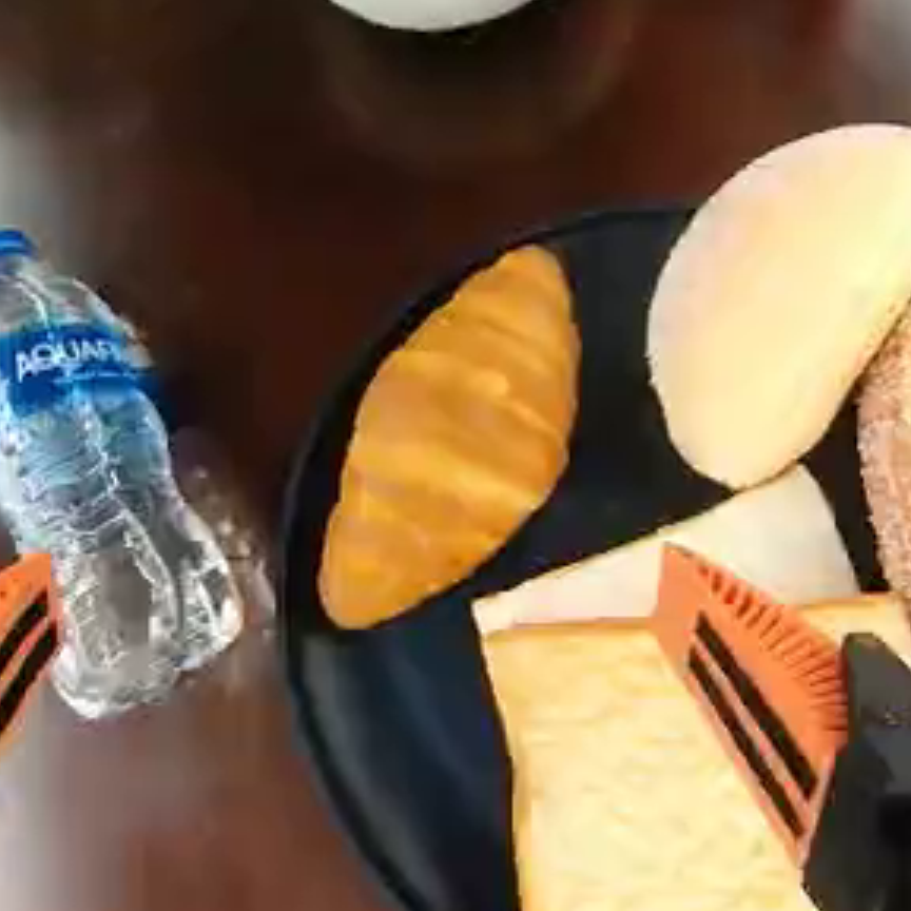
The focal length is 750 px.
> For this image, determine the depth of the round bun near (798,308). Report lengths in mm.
About 206 mm.
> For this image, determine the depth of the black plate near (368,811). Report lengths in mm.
About 235 mm.
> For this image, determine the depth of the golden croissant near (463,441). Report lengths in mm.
About 231 mm.
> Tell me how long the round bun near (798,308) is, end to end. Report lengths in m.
About 0.11 m.
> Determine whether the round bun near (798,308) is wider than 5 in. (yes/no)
No.
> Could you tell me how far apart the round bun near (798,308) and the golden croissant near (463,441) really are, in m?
About 0.10 m.
